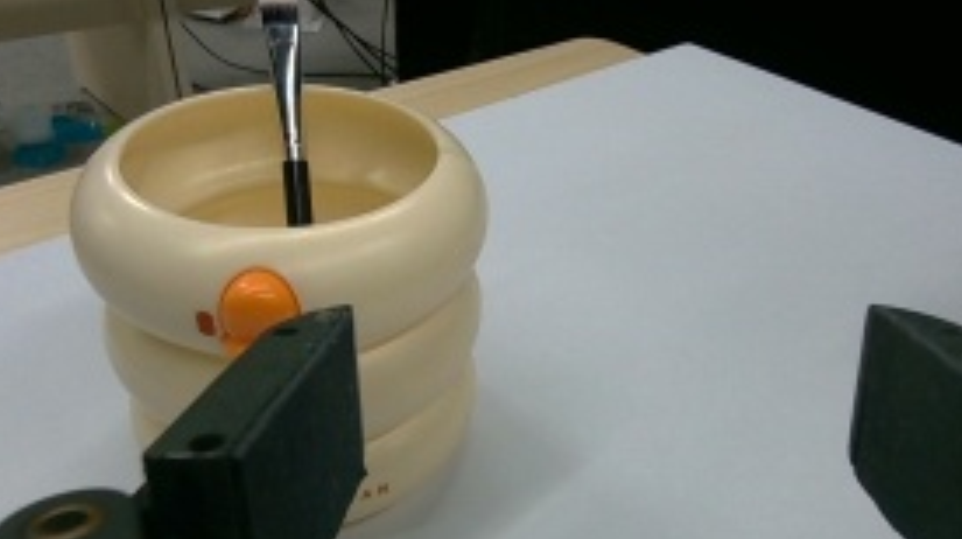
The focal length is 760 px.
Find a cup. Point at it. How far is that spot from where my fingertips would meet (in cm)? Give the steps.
Where the fingertips would meet: pixel (614, 351), depth ≈ 11.4 cm
Cup: pixel (201, 271), depth ≈ 16.1 cm
Ahead = object depth − fingertip depth = 16.1 − 11.4 = 4.7 cm
Right of the fingertips ≈ -8.4 cm
Down from the fingertips ≈ -1.4 cm
Total distance = √(ahead² + right² + down²) = √(4.7² + (-8.4)² + (-1.4)²) = 9.7 cm
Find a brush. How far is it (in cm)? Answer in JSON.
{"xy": [278, 5], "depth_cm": 21.9}
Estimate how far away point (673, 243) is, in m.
0.367
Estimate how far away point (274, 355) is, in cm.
8.8
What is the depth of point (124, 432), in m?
0.240
